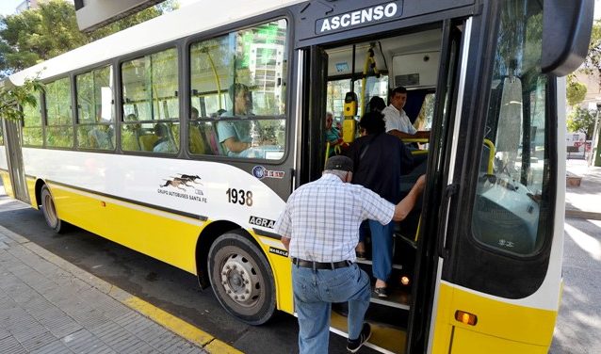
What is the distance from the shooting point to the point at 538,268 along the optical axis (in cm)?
190

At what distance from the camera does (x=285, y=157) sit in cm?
275

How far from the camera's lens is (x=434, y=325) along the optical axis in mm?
2166

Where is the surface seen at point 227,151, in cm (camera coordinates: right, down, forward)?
(-64, -23, 316)

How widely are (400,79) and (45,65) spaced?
5.50 m

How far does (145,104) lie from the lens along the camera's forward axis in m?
3.93

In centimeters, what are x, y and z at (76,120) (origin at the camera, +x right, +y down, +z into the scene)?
(-317, -81, 509)

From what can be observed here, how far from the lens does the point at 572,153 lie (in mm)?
26719

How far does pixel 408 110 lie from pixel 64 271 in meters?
4.99

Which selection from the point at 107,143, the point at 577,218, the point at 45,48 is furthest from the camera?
the point at 45,48

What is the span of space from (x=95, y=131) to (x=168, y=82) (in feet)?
5.88

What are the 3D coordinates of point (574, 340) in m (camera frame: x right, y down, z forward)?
(2.43, 1.45, 3.18)

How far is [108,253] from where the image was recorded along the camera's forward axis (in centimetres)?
543

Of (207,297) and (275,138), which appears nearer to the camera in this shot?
(275,138)

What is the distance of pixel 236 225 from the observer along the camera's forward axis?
3287 millimetres

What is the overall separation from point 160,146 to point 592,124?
110ft

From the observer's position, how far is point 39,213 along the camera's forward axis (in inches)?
322

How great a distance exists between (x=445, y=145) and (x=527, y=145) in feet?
1.42

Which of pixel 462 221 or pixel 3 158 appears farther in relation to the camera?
pixel 3 158

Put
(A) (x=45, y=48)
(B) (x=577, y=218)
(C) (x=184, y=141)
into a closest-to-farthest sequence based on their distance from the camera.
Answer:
(C) (x=184, y=141) → (B) (x=577, y=218) → (A) (x=45, y=48)

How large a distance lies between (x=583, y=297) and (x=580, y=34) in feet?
12.6

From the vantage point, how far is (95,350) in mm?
2916

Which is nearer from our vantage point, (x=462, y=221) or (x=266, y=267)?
(x=462, y=221)
